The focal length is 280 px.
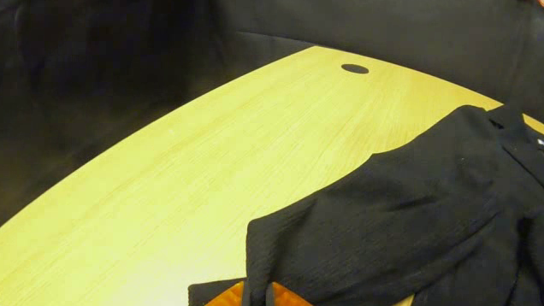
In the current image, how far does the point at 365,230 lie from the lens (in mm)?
170

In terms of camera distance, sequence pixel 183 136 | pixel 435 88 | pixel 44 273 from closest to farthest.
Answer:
pixel 44 273 < pixel 183 136 < pixel 435 88

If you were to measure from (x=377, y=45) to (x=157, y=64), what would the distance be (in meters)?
0.55

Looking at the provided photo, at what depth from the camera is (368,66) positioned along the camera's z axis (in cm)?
48.8

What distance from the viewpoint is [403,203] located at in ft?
0.61

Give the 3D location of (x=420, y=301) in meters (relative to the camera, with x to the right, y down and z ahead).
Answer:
(0.096, 0.104, 0.128)

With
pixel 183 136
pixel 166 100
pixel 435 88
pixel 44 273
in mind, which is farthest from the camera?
pixel 166 100

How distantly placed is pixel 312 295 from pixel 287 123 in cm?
20.0

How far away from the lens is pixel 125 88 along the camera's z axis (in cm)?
55.0

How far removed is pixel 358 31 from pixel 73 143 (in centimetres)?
72.4

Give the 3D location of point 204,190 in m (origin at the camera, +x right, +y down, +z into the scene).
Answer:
(-0.053, 0.033, 0.206)

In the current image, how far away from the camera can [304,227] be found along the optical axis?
0.569ft

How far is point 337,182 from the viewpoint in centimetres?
20.6

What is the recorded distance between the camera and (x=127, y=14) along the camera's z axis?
48.2cm

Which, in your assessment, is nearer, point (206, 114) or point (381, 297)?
point (381, 297)

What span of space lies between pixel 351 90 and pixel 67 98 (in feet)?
1.71

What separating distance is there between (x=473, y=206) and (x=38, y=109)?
65.4 cm

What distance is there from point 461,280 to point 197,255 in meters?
0.18

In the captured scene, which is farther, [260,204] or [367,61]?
[367,61]

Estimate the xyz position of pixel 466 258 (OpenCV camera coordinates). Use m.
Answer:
(0.145, 0.084, 0.147)

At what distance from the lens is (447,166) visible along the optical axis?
0.740 feet

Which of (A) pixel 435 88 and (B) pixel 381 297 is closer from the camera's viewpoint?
(B) pixel 381 297

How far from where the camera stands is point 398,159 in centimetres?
23.1
